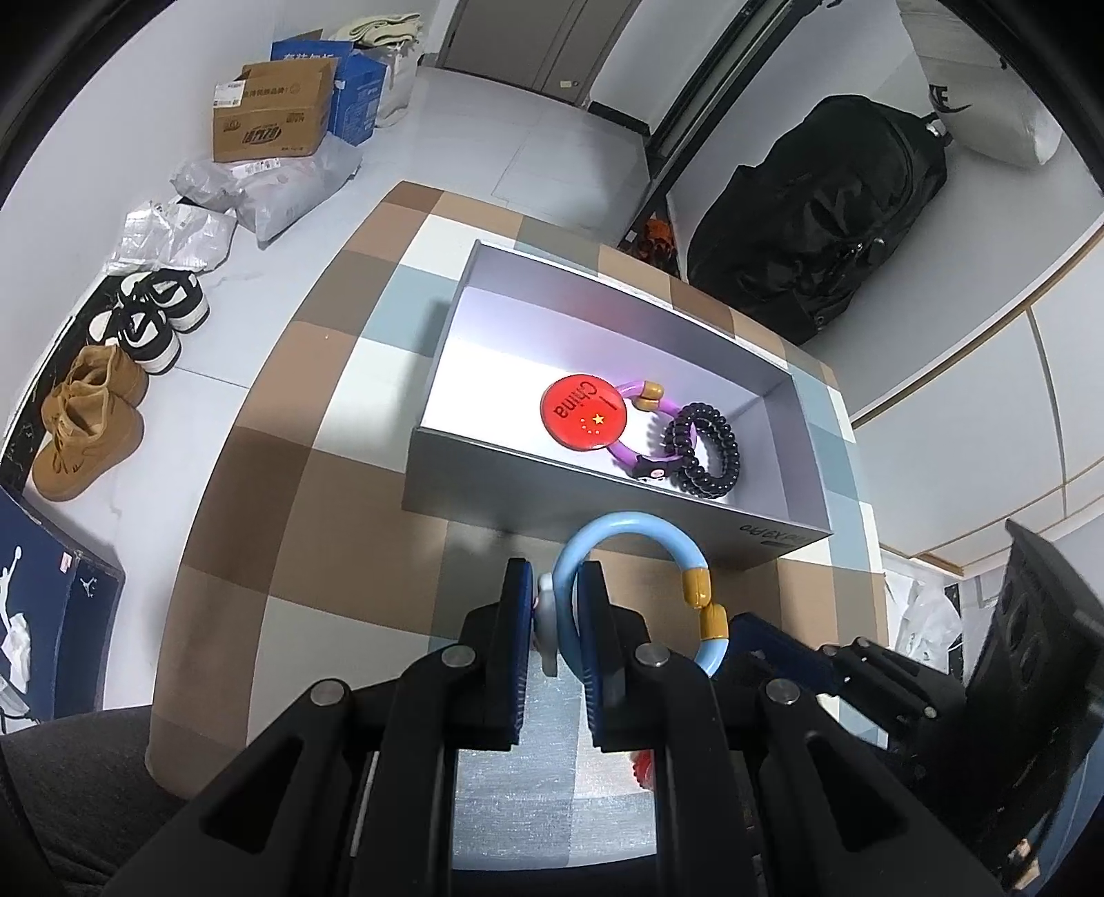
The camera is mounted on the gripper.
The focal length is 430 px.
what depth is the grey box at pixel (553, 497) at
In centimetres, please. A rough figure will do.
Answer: 14 centimetres from the camera.
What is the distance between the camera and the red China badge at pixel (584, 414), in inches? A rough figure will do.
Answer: Around 8 inches.
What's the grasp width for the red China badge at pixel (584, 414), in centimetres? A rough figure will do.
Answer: Something like 4 centimetres.
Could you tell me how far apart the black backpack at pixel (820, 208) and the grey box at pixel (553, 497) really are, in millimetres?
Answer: I get 490 millimetres.
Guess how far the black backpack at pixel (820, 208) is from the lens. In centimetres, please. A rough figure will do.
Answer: About 35 centimetres from the camera.
